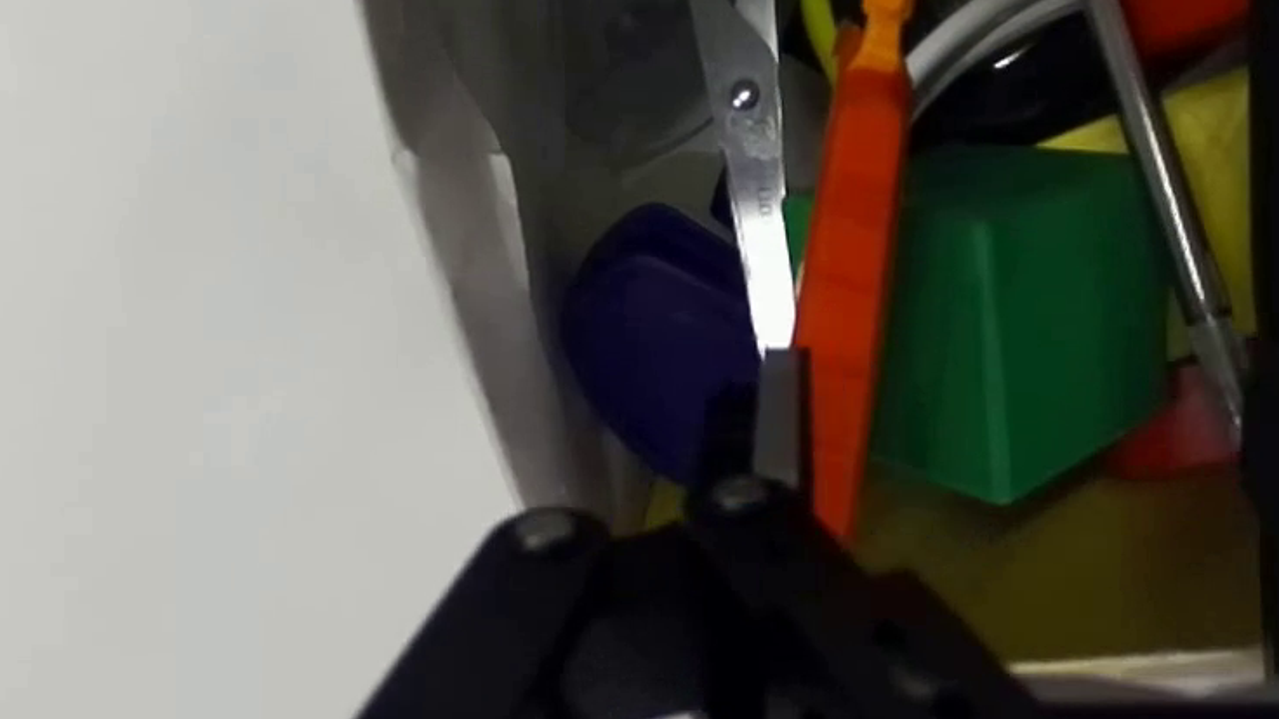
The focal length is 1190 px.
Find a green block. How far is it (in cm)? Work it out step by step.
Position in the image: (1019, 386)
Endpoints: (1006, 503), (1053, 151)
Size in the image = √((1053 - 1006)² + (503 - 151)²) = 355 px
True size ≈ 6.2 cm
Distance from the camera = focal length · true size / size in the image = 1190 · 6.2 / 355 = 20.8 cm
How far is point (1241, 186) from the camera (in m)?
0.226
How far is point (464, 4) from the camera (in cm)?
21.0
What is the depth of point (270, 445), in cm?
34.1
